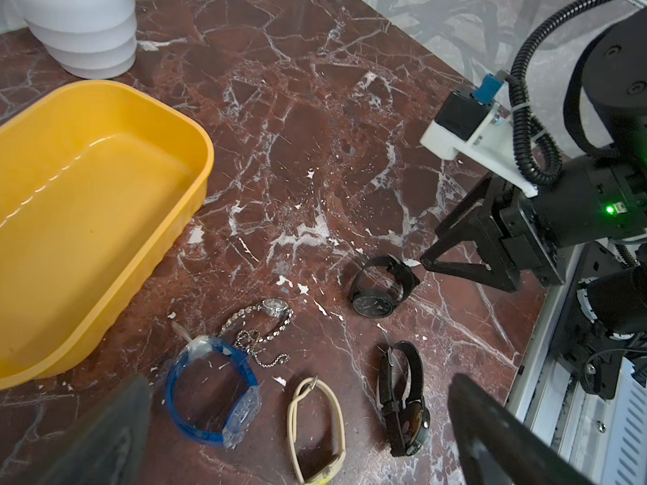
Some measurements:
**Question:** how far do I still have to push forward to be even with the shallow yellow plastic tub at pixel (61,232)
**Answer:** ~18.5 centimeters

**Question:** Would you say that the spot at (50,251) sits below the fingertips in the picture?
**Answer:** no

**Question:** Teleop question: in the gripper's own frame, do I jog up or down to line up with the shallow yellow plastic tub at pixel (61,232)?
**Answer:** down

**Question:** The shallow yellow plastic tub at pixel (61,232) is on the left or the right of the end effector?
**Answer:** left

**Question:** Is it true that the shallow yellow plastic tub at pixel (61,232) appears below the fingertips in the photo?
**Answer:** no

